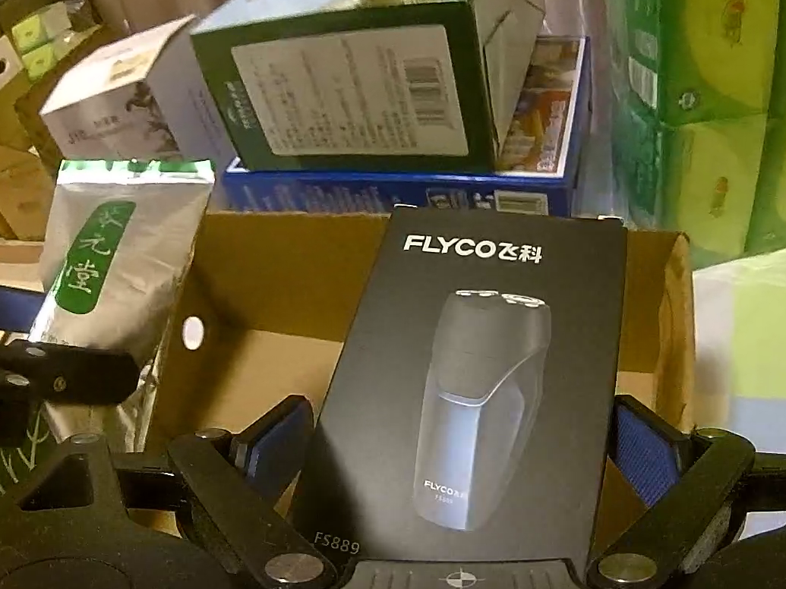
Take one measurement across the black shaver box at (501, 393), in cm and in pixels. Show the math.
Physical span ≈ 6.8 cm
Edges: (331, 381), (612, 401)
Span in the image = sqrt((612 - 331)^2 + (401 - 381)^2) = 282 px
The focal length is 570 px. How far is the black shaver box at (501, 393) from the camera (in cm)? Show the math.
Distance = focal length * physical span / span in the image = 570 * 6.8 / 282 = 13.7 cm
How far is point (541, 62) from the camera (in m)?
0.465
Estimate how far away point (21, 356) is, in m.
0.126
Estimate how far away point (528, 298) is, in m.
0.141
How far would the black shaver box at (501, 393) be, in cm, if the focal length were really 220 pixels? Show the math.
Distance = focal length * physical span / span in the image = 220 * 6.8 / 282 = 5.3 cm
